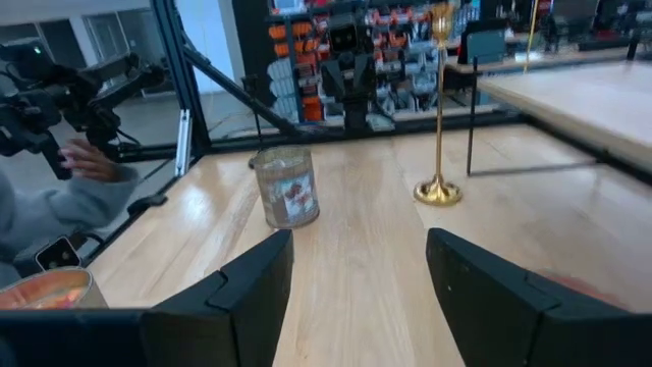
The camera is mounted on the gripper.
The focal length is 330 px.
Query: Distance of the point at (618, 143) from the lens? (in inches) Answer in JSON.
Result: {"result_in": 8.7}
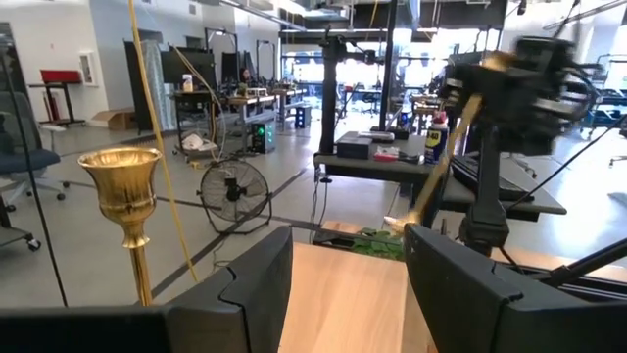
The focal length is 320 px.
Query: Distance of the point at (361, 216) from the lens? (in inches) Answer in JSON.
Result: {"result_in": 116.4}
